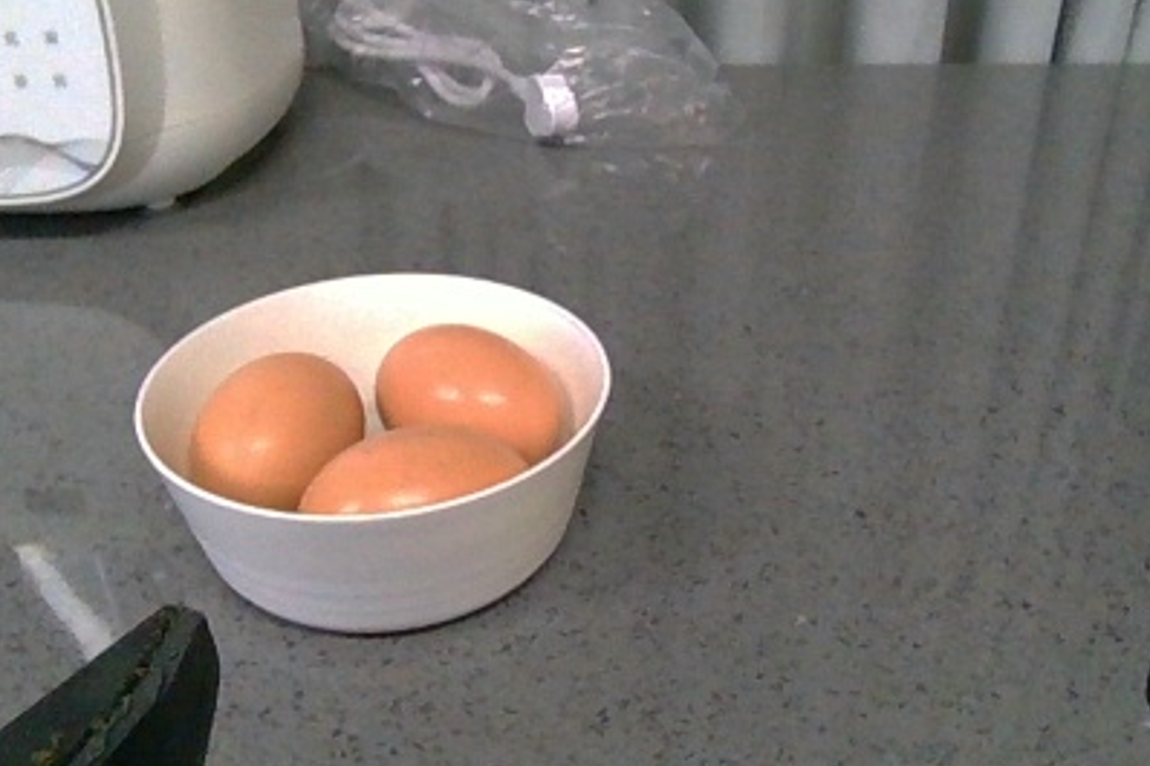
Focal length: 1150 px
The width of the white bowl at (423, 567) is 10.5 centimeters.
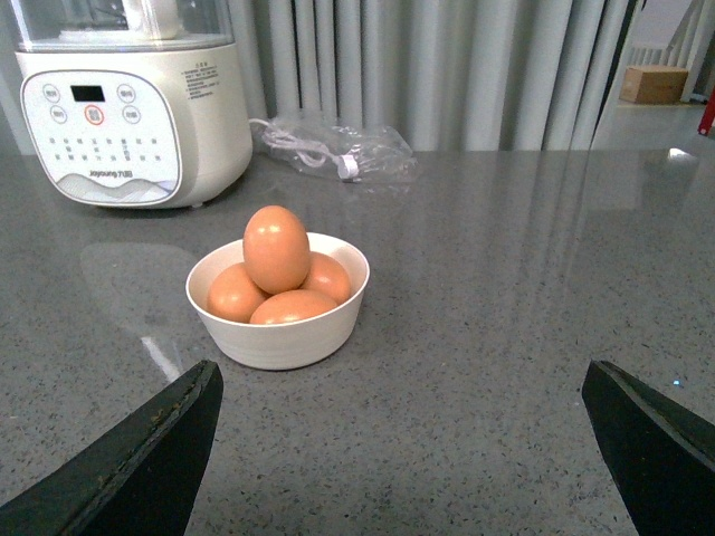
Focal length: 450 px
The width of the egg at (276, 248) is 4.0 centimeters.
